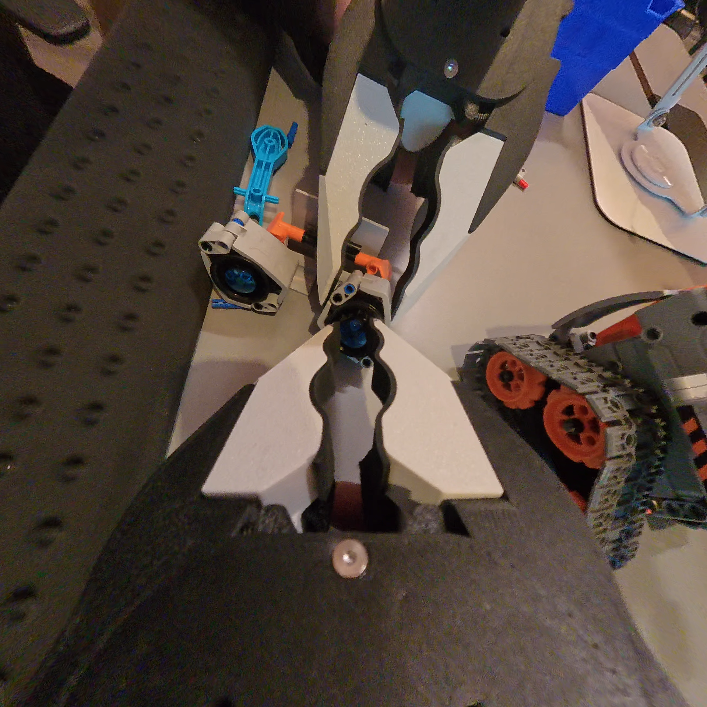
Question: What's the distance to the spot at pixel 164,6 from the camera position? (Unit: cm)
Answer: It's about 21.3 cm away.

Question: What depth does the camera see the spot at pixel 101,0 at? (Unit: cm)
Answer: Depth: 50.9 cm.

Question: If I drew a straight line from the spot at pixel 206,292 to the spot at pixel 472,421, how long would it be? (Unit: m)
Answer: That's roughly 0.156 m.

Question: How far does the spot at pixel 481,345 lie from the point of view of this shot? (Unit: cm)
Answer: Depth: 18.5 cm.

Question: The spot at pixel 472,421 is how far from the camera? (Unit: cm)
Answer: 8.1 cm from the camera.

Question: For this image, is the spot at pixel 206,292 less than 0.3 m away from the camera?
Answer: yep

